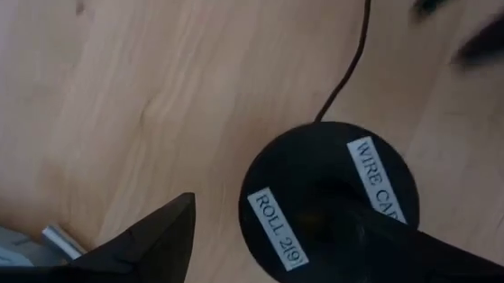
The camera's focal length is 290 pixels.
(1) how much distance between gripper fingers and the puck at x=329, y=208
Solution: 0.9in
